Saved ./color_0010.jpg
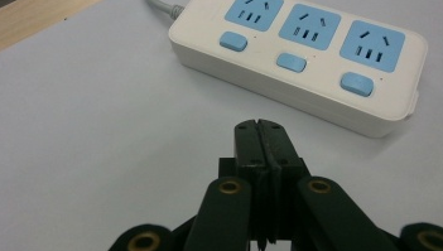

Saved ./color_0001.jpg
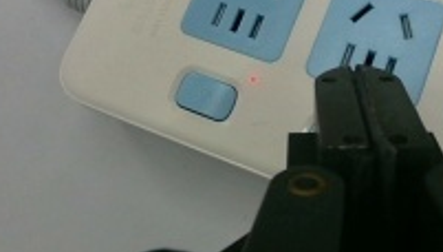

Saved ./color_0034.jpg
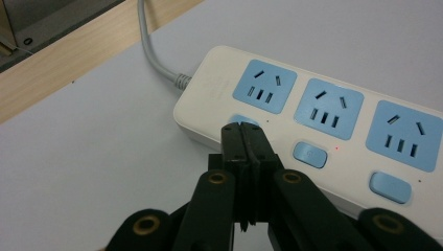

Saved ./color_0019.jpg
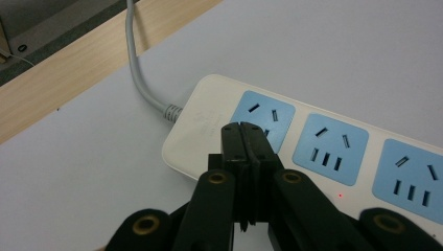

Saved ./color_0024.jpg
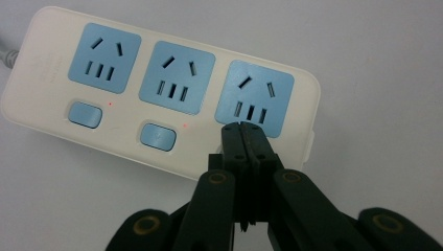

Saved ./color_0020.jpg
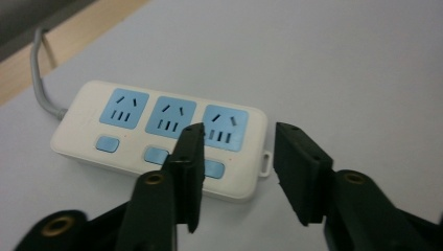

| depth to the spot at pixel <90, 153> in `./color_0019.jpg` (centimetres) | 18.4 |
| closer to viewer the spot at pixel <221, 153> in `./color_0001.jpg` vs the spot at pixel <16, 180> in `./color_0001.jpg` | spot at pixel <221, 153> in `./color_0001.jpg` |
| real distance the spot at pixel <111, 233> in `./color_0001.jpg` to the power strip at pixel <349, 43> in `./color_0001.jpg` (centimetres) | 10.6 |
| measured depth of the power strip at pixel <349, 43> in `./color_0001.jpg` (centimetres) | 13.6 |
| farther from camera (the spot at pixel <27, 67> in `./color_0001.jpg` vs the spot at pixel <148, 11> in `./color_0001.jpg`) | spot at pixel <27, 67> in `./color_0001.jpg` |
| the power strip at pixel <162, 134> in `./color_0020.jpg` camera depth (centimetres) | 17.6 |
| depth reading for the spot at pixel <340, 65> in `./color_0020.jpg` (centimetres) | 23.3 |
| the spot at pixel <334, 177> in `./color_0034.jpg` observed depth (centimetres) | 12.5 |
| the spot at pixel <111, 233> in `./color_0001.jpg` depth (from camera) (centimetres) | 18.1 |
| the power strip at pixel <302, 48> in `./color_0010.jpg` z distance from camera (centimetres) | 17.8 |
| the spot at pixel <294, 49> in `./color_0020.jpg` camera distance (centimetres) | 24.6 |
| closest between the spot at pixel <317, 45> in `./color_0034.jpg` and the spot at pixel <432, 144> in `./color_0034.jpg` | spot at pixel <432, 144> in `./color_0034.jpg` |
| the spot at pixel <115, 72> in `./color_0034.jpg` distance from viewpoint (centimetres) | 21.6 |
